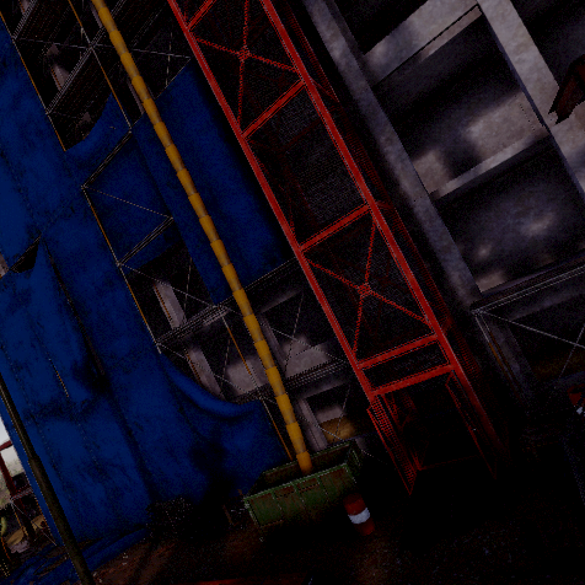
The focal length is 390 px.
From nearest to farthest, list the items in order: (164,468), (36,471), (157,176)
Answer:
(36,471), (157,176), (164,468)

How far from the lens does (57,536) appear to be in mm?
23105

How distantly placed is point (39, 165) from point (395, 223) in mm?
17097

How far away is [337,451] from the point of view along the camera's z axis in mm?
12922

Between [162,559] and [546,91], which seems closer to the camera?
[546,91]

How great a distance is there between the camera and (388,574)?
27.5 ft

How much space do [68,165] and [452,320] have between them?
17.7 meters

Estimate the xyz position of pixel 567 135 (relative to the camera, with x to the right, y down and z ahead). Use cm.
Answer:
(737, -418, 1162)

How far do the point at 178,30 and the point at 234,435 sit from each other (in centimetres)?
1737

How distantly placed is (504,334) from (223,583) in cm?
1097

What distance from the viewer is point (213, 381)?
18588 mm

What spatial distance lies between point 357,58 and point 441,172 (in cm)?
572

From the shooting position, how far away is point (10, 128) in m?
19.5

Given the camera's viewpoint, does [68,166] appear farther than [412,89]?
Yes

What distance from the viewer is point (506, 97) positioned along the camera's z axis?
1568 cm

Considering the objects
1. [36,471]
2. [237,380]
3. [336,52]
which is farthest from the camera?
[237,380]

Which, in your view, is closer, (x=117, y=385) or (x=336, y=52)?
(x=336, y=52)

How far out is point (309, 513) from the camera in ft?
37.4

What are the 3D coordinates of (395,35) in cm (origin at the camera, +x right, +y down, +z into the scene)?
(314, -803, 1331)

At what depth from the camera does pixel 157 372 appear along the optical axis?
677 inches

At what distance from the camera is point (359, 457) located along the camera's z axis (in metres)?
12.4

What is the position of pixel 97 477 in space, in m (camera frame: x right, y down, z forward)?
(-10.83, 10.27, 20.30)

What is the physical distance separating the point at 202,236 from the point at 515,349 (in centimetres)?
1146
